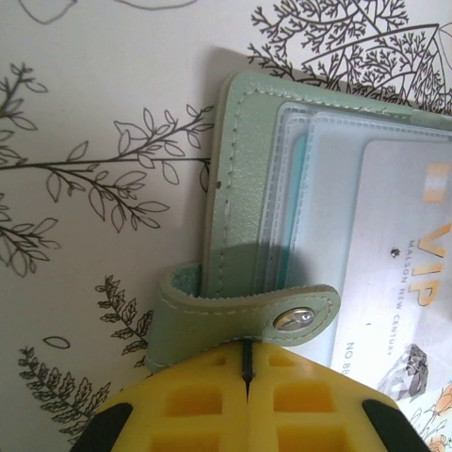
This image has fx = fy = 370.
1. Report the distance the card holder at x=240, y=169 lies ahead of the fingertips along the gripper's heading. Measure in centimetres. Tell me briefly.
Around 0.5 centimeters to go.
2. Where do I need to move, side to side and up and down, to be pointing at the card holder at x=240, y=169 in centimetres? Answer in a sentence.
Adjust 0.2 centimeters left and 4.9 centimeters up.
